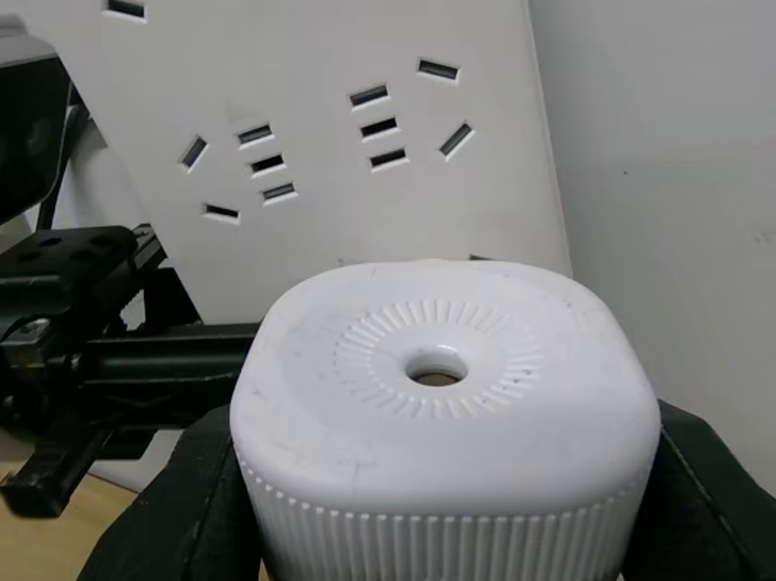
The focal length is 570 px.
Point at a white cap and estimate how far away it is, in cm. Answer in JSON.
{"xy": [446, 522], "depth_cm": 6.3}
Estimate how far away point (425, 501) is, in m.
0.062
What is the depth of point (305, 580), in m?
0.073
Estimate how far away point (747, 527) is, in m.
0.061
